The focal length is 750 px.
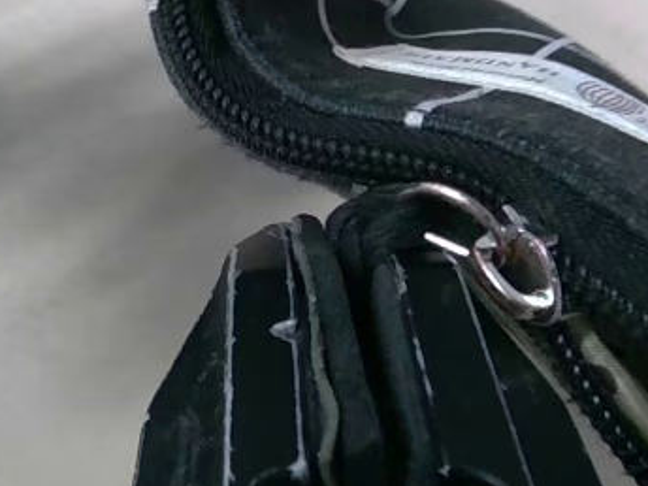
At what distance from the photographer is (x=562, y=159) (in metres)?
0.08

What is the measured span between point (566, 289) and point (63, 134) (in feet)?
0.53

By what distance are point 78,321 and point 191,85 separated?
0.11 meters

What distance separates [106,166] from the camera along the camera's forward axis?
0.652ft

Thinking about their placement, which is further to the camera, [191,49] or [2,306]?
[2,306]

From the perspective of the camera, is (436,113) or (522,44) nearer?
(436,113)

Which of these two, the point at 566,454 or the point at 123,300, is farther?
the point at 123,300

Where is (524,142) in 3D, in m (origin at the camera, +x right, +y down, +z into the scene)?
(0.021, -0.011, 0.080)

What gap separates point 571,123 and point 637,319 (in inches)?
0.88

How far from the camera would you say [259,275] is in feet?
0.25

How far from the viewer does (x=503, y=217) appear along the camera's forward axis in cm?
8.2

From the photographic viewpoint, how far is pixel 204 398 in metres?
0.07

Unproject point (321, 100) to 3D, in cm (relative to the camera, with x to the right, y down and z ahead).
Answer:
(0.0, -1.7, 8.7)

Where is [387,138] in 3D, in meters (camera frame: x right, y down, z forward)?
(0.007, -0.012, 0.084)

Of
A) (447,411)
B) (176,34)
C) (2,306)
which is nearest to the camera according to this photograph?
(447,411)

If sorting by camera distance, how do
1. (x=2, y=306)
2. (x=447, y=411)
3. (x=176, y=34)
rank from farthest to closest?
(x=2, y=306) > (x=176, y=34) > (x=447, y=411)

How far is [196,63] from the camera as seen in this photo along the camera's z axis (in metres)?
0.09

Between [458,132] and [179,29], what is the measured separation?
0.04m

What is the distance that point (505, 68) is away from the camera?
0.10 m

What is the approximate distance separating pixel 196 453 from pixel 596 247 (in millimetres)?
44

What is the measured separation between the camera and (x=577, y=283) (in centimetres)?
7.8

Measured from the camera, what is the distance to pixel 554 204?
0.259 ft
